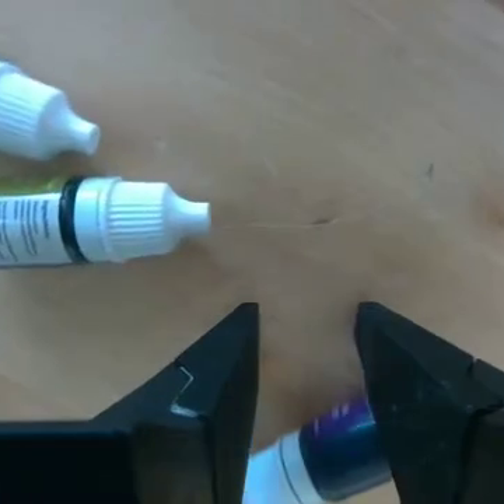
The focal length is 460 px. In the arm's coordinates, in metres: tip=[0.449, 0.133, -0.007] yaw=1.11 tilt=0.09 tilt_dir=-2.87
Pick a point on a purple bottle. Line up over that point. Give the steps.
Purple bottle: pixel (321, 466)
Where the gripper would land: (320, 328)
Gap right in the picture ≈ 0.001 m
Gap up in the picture ≈ -0.025 m
Picture right, in the arm's axes = (cos(yaw), sin(yaw)) = (cos(1.11), sin(1.11)) = (0.445, 0.896)
Picture up, in the arm's axes = (-sin(yaw), cos(yaw)) = (-0.896, 0.445)
Move = gap right × picture right + gap up × picture up = 0.001 × (0.445, 0.896) + (-0.025) × (-0.896, 0.445) = (0.023, -0.010) m
New position = tip + move = (0.449, 0.133) + (0.023, -0.010) = (0.472, 0.123) m
Distance to move = √(0.023² + (-0.010)²) = 0.025 m
Lined up before moving (within 0.02 m)? 0.025 ≥ 0.02, so no
